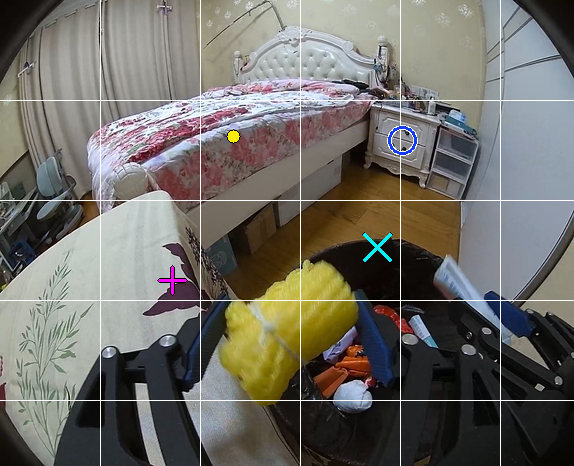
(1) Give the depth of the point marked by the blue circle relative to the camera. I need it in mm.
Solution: 1311 mm
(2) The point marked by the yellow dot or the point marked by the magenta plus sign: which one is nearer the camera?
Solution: the point marked by the magenta plus sign
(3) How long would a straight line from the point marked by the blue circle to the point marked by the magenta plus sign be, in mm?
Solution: 1650 mm
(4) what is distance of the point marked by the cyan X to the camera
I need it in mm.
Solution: 277 mm
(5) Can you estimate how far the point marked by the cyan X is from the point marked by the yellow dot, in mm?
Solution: 563 mm
